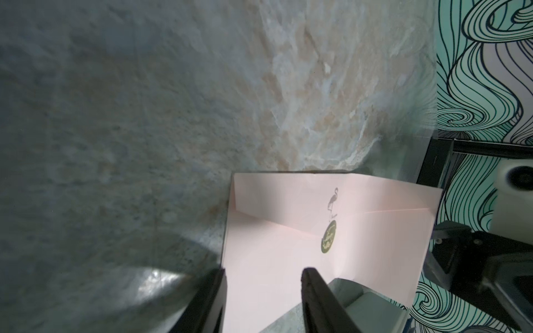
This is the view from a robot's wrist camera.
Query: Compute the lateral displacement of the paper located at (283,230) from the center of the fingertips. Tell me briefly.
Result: About 1.4 centimetres to the right, I think.
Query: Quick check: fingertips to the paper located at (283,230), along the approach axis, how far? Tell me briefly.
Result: 3.5 centimetres more.
